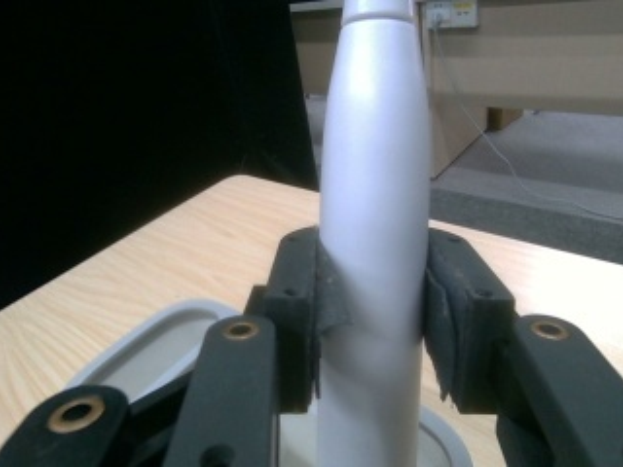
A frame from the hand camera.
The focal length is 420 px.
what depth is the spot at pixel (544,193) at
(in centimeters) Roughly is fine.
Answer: 146 cm
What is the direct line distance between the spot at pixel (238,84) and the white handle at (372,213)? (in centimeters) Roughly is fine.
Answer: 113 cm
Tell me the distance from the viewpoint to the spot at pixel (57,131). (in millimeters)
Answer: 832 mm
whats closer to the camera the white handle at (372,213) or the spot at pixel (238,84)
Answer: The white handle at (372,213)
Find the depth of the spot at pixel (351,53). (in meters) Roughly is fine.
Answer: 0.09 m
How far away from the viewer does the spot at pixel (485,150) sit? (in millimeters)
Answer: 1790 mm
